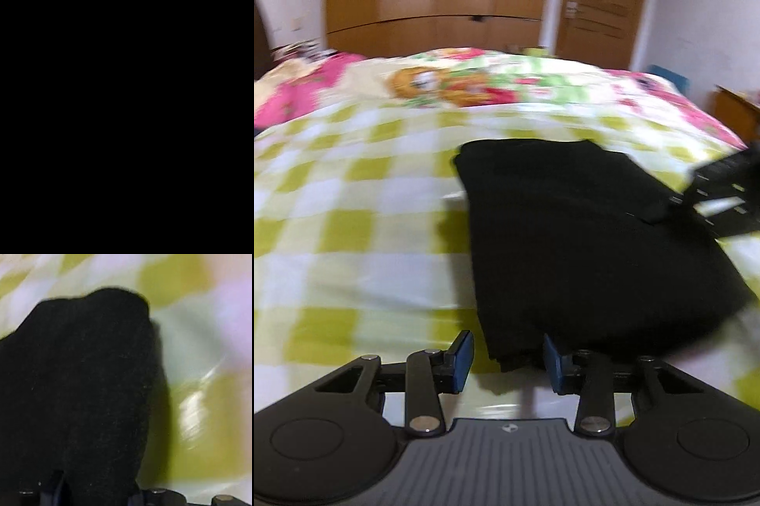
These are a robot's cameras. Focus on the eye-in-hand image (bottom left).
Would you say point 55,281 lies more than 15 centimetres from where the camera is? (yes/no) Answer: yes
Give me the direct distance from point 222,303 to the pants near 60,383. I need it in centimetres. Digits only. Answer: 11.1
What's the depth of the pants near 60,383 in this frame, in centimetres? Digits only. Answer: 14.0
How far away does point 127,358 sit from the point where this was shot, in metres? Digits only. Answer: 0.133
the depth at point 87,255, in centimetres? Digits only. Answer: 31.0
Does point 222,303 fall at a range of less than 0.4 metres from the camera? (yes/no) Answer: yes
